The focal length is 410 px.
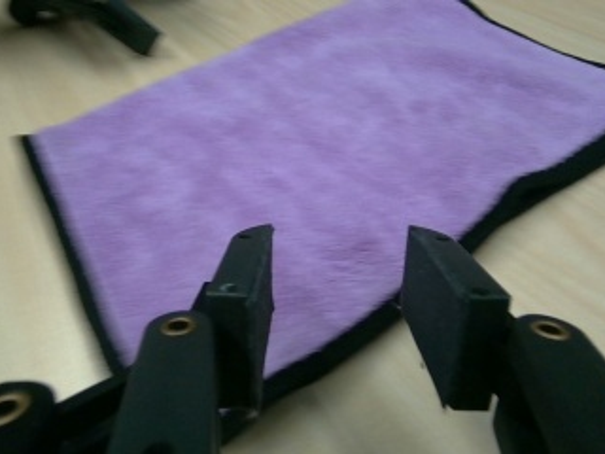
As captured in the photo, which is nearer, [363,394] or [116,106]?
[363,394]

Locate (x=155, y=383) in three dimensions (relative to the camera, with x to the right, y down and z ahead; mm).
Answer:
(-20, 22, 57)

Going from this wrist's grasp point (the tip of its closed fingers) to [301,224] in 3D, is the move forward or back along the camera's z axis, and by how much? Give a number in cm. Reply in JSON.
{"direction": "forward", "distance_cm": 7.3}

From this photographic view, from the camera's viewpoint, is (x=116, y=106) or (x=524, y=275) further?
(x=116, y=106)

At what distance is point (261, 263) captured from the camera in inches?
3.28

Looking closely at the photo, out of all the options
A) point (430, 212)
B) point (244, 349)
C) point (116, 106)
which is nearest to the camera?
point (244, 349)

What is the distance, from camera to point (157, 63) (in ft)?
0.943

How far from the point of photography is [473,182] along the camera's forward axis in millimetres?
196

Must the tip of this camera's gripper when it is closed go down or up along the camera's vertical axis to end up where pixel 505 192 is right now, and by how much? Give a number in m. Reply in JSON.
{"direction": "up", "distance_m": 0.023}

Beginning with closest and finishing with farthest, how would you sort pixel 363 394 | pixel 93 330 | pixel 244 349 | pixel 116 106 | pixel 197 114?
1. pixel 244 349
2. pixel 363 394
3. pixel 93 330
4. pixel 197 114
5. pixel 116 106

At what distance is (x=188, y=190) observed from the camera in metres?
0.209

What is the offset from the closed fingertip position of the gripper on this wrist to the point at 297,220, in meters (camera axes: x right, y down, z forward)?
(-0.010, -0.009, 0.075)

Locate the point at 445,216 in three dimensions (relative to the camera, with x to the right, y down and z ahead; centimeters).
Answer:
(6.4, -0.5, 18.5)

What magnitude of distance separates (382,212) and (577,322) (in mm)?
87

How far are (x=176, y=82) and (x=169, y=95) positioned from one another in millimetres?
11

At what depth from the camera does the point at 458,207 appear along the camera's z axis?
0.618 ft

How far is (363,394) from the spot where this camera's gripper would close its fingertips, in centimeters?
6.4

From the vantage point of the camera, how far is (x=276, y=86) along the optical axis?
24.2 centimetres

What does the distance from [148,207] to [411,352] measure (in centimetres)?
14.1

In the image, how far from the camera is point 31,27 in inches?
13.25

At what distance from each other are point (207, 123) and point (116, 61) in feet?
0.393

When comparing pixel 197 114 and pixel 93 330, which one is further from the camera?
pixel 197 114

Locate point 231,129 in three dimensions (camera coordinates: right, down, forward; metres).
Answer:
(-0.039, -0.054, 0.226)

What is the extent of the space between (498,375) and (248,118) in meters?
0.190

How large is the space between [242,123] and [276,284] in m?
0.103

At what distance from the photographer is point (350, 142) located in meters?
0.214

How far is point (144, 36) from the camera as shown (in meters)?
0.278
